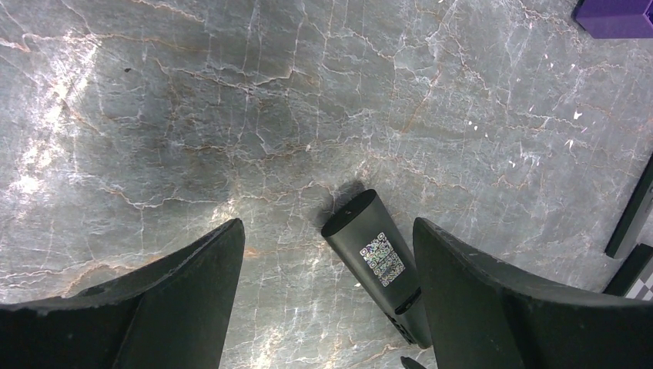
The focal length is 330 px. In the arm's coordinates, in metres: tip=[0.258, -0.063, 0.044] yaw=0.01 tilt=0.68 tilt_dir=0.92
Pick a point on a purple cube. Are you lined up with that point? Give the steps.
Purple cube: at (611, 18)
Where the gripper would land if it went straight down: (297, 198)
Error right in the picture ≈ 0.203 m
Error up in the picture ≈ 0.094 m
Picture right, in the arm's axes = (cos(yaw), sin(yaw)) = (cos(0.01), sin(0.01)) = (1.000, 0.010)
Picture up, in the arm's axes = (-sin(yaw), cos(yaw)) = (-0.010, 1.000)
Move = error right × picture right + error up × picture up = 0.203 × (1.000, 0.010) + 0.094 × (-0.010, 1.000) = (0.202, 0.096) m
Goal = tip + move = (0.258, -0.063) + (0.202, 0.096) = (0.460, 0.033) m
Distance to move = √(0.202² + 0.096²) = 0.224 m
Lined up (within 0.02 m)? 0.224 ≥ 0.02, so no
